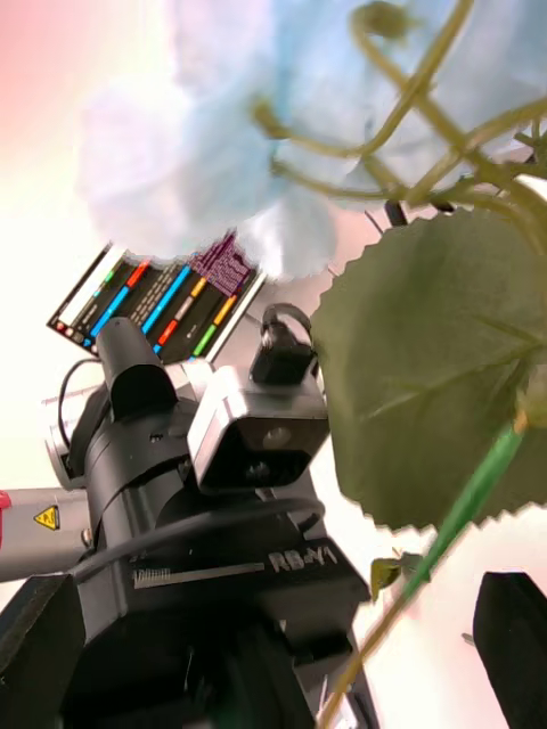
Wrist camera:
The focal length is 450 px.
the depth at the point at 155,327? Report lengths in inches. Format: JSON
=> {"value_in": 74.3}
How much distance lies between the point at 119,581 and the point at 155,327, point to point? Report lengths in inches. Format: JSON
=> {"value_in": 71.4}
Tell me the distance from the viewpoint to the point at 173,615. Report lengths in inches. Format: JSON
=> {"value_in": 5.5}
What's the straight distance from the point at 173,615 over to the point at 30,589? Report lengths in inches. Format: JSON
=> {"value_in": 2.5}
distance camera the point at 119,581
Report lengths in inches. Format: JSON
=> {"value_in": 5.5}
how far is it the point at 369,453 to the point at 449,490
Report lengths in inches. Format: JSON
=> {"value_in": 0.9}
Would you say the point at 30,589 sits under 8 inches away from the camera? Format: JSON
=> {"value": true}
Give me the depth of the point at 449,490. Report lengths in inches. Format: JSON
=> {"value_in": 4.8}
